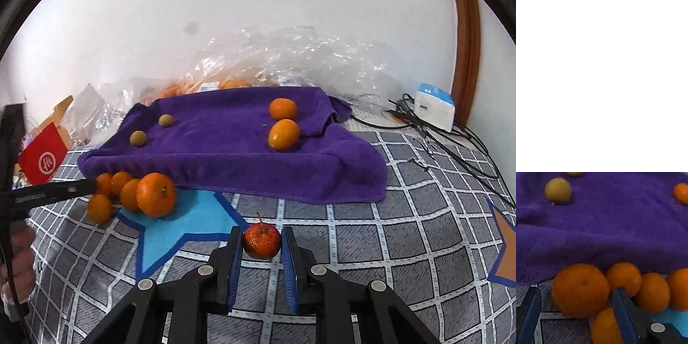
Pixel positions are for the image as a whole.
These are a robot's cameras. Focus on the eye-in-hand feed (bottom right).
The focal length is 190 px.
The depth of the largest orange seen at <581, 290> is 12.2cm.
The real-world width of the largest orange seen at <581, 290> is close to 4.0cm.
